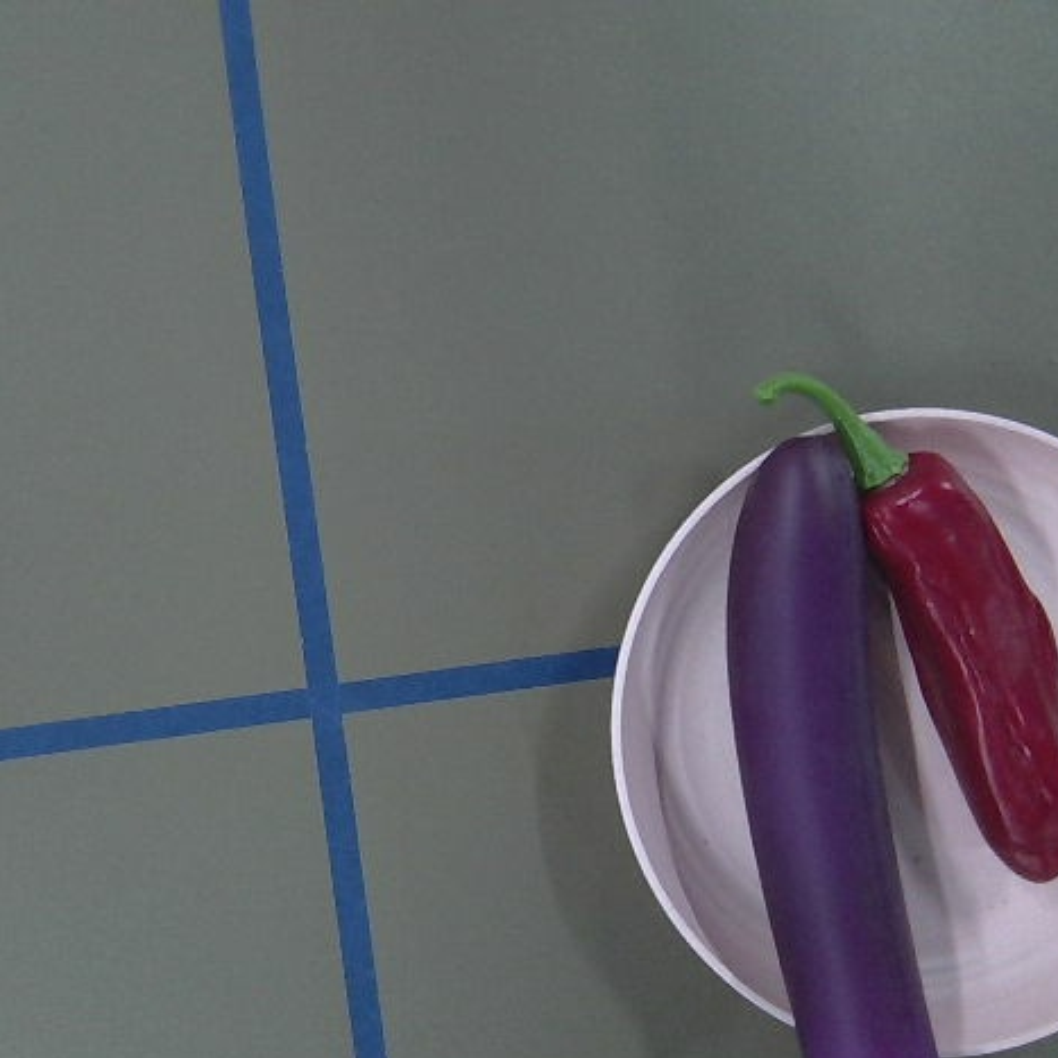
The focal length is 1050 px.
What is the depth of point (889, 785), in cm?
35.0
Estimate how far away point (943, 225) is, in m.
0.36
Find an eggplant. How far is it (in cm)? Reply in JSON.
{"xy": [803, 707], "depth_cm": 29.5}
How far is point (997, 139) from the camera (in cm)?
36.2
